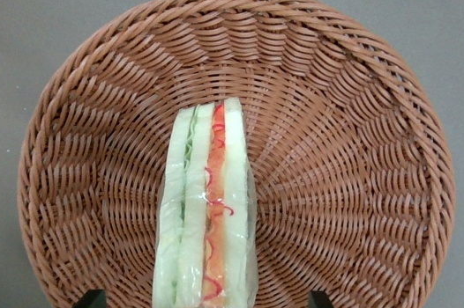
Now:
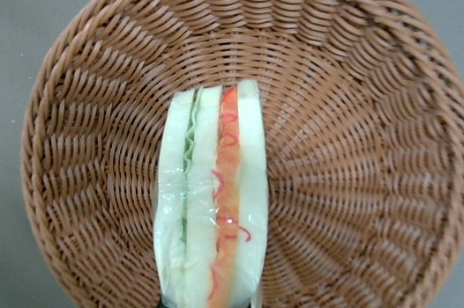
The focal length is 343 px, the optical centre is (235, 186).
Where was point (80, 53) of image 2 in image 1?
[76, 88]
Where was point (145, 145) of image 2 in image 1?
[139, 172]
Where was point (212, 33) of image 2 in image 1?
[201, 66]
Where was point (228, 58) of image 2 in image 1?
[218, 89]
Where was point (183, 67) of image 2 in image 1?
[175, 97]
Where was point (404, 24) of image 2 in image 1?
[380, 59]
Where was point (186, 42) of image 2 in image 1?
[177, 74]
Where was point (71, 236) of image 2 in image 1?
[66, 262]
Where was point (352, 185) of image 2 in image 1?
[338, 206]
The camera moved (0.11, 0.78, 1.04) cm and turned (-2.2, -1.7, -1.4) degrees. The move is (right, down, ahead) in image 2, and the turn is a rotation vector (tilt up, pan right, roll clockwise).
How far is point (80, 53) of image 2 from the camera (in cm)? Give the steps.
In image 1: (76, 88)
Lens distortion: small
Corrected for the turn = (76, 88) rotated by (2.2, 1.7, 1.4) degrees = (89, 71)
Shift in y = 71 - 53 = 18 px
Pixels from centre = 71 - 186 = -115 px
Depth = (focal length * move down - pixels from centre * move ahead) / shift = (343 * 0.78 - (-115) * 1.04) / 18 = (267.54 - (-119.6)) / 18 = 387.14 / 18 = 21.5 cm
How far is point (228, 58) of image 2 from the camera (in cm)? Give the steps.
In image 1: (218, 89)
Lens distortion: small
Corrected for the turn = (218, 89) rotated by (2.2, 1.7, 1.4) degrees = (231, 74)
Shift in y = 74 - 58 = 16 px
Pixels from centre = 74 - 186 = -112 px
Depth = (focal length * move down - pixels from centre * move ahead) / shift = (343 * 0.78 - (-112) * 1.04) / 16 = (267.54 - (-116.48)) / 16 = 384.02 / 16 = 24.0 cm
